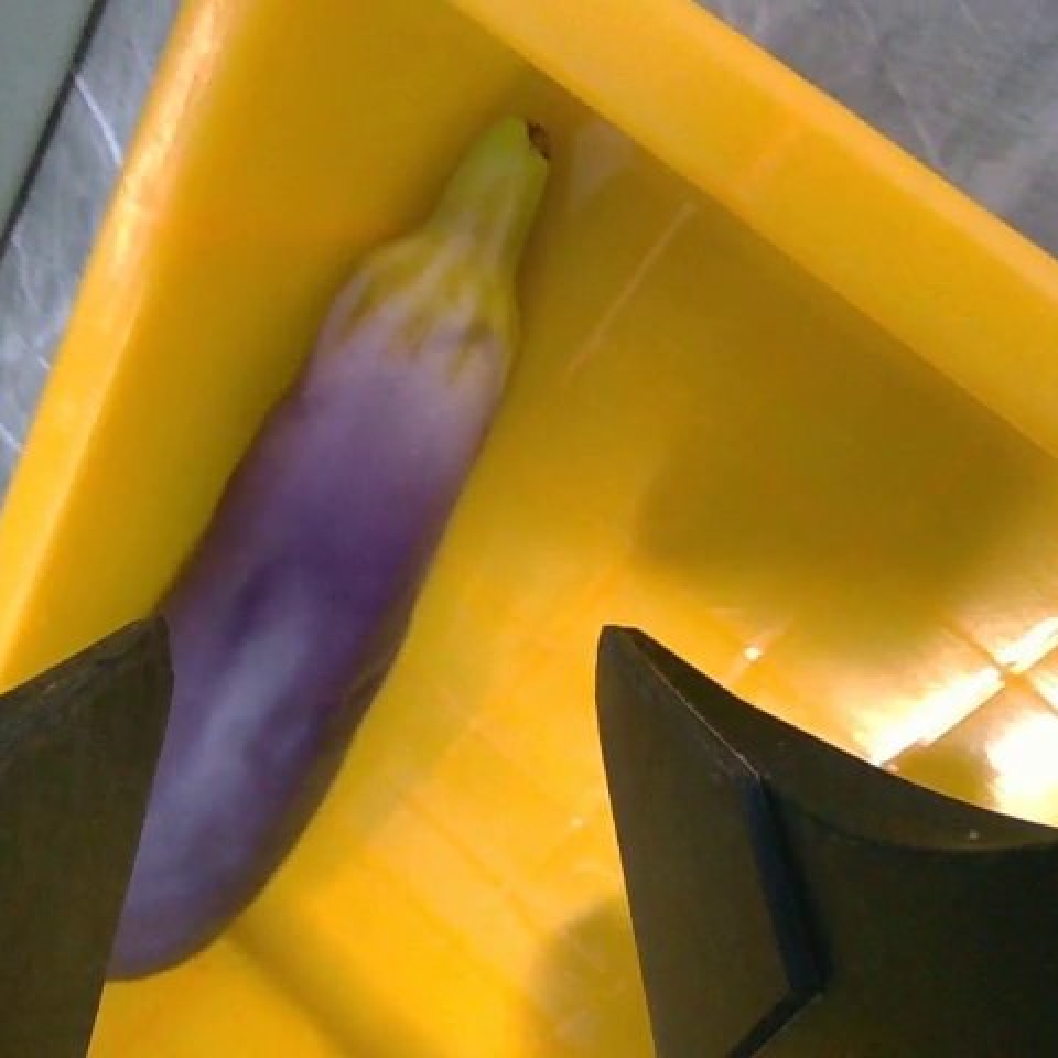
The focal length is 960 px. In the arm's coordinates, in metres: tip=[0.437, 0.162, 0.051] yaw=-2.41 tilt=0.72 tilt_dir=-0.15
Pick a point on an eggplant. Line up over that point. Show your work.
Eggplant: pixel (285, 607)
Where the gripper would land: (489, 568)
Gap right in the image ~ -0.018 m
Gap up in the image ~ 0.004 m
Image right, in the arm's axes = (cos(yaw), sin(yaw)) = (cos(-2.41), sin(-2.41)) = (-0.744, -0.668)
Image up, in the arm's axes = (-sin(yaw), cos(yaw)) = (0.668, -0.744)
Move = gap right * image right + gap up * image up = -0.018 * (-0.744, -0.668) + 0.004 * (0.668, -0.744) = (0.016, 0.009) m
New position = tip + move = (0.437, 0.162) + (0.016, 0.009) = (0.453, 0.171) m
Length of the move = sqrt(0.016**2 + 0.009**2) = 0.018 m
Lined up already (within 0.02 m)? 0.018 < 0.02, so yes
